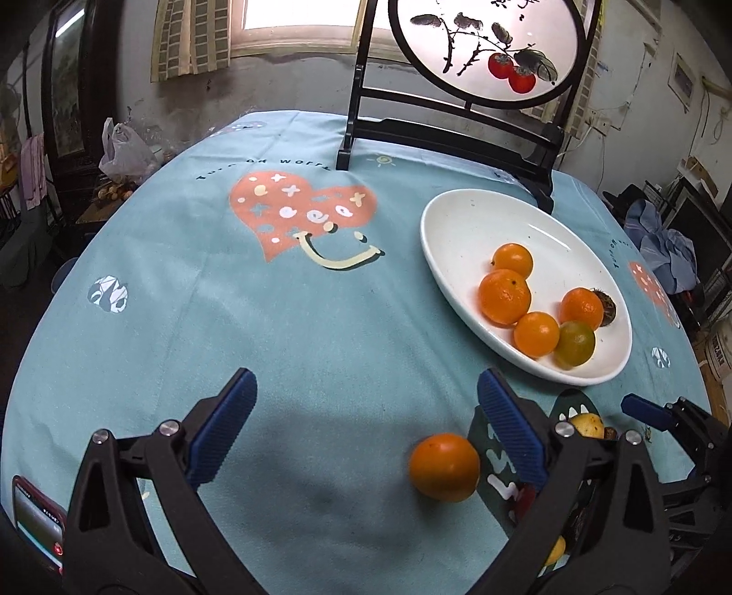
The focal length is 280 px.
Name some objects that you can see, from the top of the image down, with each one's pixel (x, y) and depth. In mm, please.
red fruit: [521, 79], 284 mm
white bowl: [461, 230], 288 mm
blue cloth: [249, 248], 223 mm
orange fruit: [515, 257], 221 mm
orange fruit: [504, 295], 191 mm
orange fruit: [582, 305], 194 mm
orange fruit: [536, 334], 172 mm
orange fruit: [444, 467], 115 mm
red fruit: [528, 495], 118 mm

